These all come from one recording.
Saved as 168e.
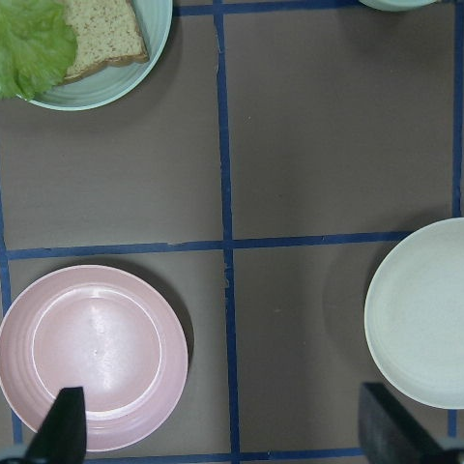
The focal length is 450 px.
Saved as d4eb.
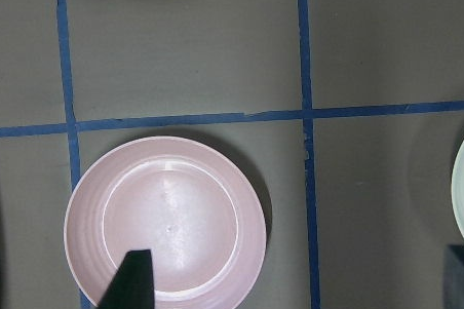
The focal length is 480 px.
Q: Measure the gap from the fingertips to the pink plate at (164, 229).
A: 36.8 cm
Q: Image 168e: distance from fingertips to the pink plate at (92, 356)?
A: 36.3 cm
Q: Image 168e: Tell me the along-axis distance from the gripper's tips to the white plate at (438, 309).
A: 31.9 cm
